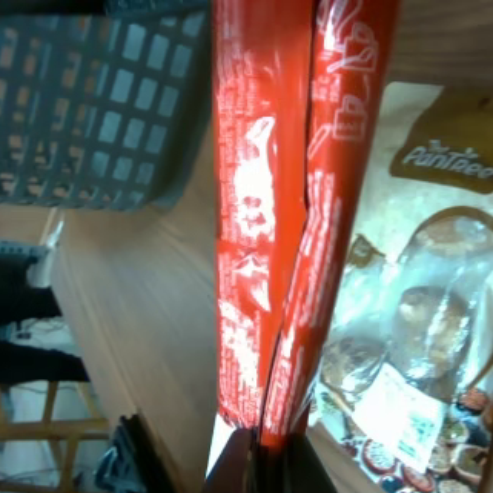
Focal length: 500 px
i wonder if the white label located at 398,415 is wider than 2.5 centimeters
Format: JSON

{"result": true}

